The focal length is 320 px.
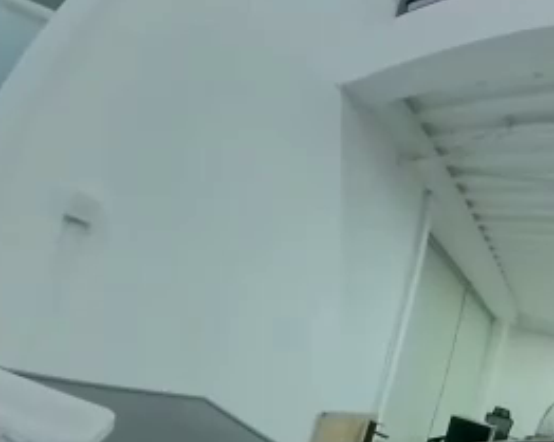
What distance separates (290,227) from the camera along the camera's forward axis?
1.417 metres

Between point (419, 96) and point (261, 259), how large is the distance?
1.420 metres

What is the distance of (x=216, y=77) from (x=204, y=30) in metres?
0.193

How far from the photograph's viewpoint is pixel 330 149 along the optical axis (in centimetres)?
161.9

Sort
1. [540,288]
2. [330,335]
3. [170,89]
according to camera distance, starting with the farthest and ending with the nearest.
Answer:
[540,288]
[330,335]
[170,89]

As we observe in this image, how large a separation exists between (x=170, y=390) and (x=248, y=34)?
4.704 feet

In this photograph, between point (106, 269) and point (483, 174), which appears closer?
point (106, 269)

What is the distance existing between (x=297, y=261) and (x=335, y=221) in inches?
13.00

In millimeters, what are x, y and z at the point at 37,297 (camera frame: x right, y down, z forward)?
(-695, 178, 798)

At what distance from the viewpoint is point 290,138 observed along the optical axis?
1.453 metres

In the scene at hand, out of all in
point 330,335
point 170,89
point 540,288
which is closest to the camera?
point 170,89

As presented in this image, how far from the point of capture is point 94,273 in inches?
35.82

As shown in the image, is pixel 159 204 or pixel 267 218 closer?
pixel 159 204

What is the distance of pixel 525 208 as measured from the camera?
7.398 ft

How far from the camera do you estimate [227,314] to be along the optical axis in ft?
3.882

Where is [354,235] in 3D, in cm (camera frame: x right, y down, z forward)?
(41.6, 7.1, 171.0)

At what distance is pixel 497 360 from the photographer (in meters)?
3.758

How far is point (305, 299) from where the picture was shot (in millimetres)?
1446

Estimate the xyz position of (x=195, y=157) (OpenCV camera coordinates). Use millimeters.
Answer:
(-285, -229, 1156)

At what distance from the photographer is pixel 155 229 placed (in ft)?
3.430

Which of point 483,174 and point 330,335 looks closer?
point 330,335

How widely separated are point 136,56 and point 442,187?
86.65 inches

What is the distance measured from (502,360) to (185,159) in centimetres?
506.9
